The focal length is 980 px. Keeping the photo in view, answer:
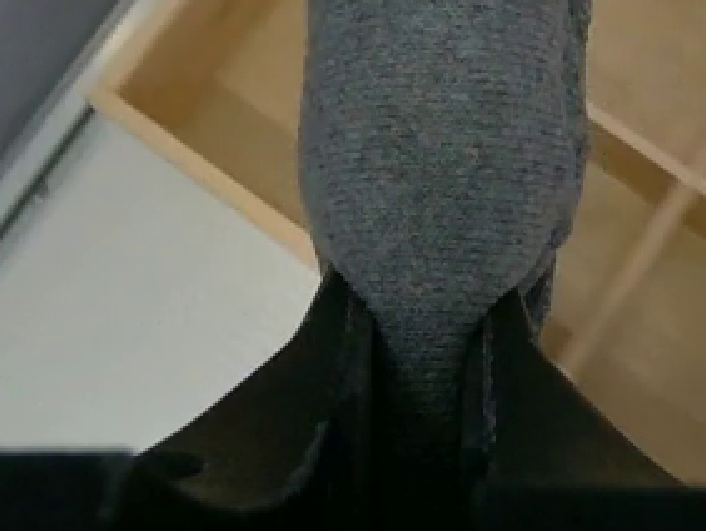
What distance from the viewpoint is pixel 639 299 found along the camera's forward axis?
304mm

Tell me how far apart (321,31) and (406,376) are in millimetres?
48

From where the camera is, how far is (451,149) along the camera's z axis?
114 millimetres

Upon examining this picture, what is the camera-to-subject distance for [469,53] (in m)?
0.114

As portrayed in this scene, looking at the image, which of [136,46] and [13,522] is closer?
[13,522]

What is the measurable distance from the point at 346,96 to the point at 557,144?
0.027 meters

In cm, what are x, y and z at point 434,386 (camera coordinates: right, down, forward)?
(0.8, 1.2, 10.0)

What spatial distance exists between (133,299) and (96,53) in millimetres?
96

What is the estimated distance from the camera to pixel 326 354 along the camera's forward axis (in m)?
0.108

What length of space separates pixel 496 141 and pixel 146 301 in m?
0.237

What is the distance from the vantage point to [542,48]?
11.8cm

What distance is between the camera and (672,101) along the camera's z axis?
308 millimetres

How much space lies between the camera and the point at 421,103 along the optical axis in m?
0.114

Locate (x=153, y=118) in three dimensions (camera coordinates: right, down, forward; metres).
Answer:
(-0.061, -0.046, 0.312)

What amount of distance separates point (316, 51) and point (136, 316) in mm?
223

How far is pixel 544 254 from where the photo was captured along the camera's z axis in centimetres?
12.6

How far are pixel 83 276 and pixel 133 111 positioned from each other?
0.077 metres

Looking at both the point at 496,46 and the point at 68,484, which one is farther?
the point at 496,46

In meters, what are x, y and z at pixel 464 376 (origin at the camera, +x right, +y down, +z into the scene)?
(0.012, 0.011, 0.102)

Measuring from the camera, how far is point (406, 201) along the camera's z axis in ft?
0.378

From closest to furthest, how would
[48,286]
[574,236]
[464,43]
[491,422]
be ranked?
[491,422]
[464,43]
[574,236]
[48,286]

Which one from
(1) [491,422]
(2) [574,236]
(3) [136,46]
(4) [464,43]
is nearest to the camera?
(1) [491,422]
